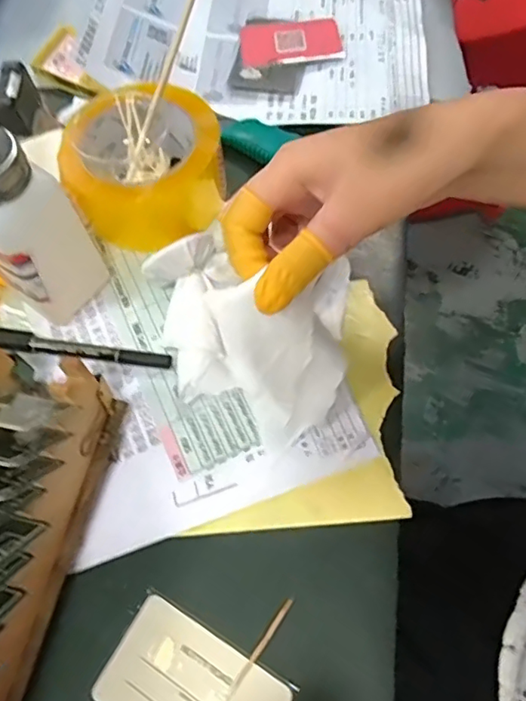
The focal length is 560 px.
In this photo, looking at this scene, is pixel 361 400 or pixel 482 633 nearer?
pixel 361 400

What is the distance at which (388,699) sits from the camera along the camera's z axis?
27.9 centimetres

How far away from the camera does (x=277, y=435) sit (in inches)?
13.06

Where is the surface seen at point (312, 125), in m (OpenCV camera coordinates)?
(0.040, -0.179, 0.440)

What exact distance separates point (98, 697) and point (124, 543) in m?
0.07

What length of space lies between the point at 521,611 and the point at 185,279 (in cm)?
31.8

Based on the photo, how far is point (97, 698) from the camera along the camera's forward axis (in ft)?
0.91

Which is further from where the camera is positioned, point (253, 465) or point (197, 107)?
point (197, 107)

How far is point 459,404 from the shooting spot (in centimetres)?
111.1

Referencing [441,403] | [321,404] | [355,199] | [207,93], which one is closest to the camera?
[355,199]

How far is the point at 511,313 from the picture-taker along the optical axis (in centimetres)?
118.5

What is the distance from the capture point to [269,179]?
26.6cm

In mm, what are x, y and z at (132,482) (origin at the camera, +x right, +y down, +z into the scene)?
(-76, 77, 325)

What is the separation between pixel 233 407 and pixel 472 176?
7.20 inches

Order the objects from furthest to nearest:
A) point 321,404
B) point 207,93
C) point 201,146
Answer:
point 207,93
point 201,146
point 321,404

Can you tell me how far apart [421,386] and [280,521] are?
870 mm

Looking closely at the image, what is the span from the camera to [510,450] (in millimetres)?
1071

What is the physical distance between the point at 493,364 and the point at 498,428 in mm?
135

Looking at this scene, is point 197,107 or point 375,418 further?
point 197,107

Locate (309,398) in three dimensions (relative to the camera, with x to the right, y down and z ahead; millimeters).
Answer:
(26, 27, 317)

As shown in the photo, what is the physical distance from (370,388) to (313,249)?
0.12 m

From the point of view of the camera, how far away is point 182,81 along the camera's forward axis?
0.47 metres

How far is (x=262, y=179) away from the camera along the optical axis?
10.49 inches
